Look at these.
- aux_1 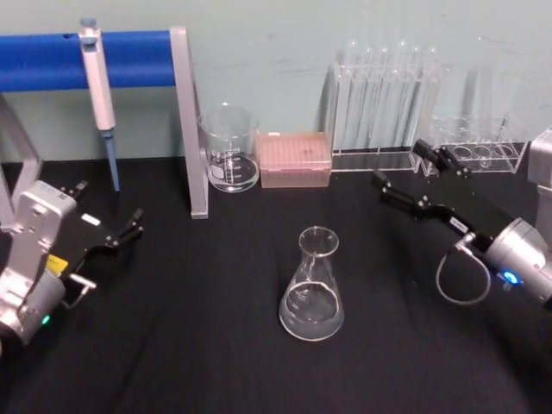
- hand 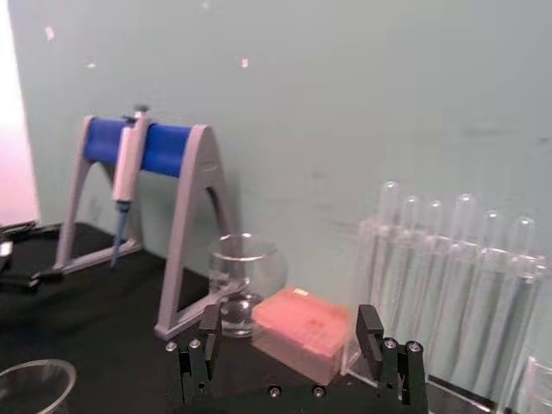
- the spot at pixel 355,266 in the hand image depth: 43.7 cm
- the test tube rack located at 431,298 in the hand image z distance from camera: 37.9 cm
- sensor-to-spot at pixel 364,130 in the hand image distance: 39.5 cm
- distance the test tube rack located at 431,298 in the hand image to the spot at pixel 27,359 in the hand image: 47.1 cm
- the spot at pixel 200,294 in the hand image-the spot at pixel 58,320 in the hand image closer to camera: the spot at pixel 58,320 in the hand image
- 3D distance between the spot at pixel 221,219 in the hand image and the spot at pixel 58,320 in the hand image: 26.2 cm
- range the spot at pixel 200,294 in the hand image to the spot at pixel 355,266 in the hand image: 25.9 cm
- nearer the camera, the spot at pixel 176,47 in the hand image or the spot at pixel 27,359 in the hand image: the spot at pixel 27,359 in the hand image
